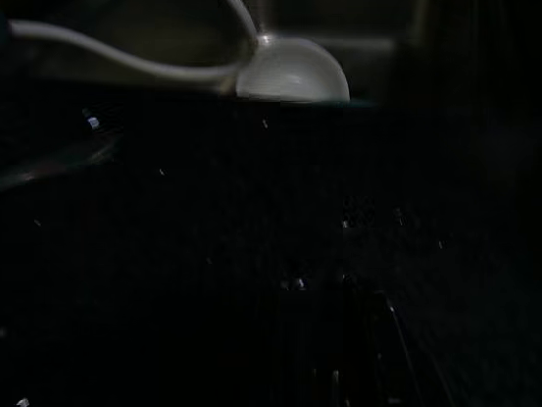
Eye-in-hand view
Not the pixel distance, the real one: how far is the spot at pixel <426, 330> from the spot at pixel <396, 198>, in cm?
About 5.4 centimetres.
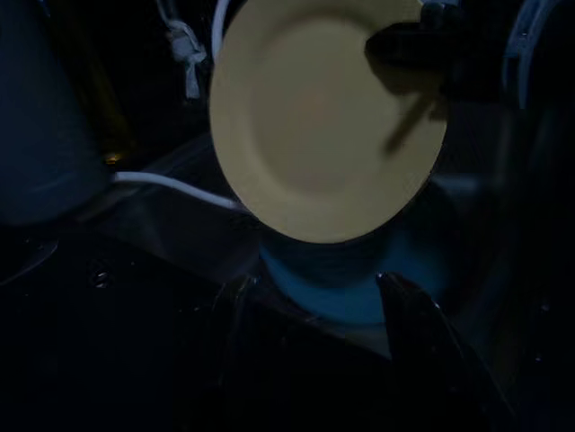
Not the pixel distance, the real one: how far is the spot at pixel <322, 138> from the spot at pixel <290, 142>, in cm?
About 2.6 centimetres.
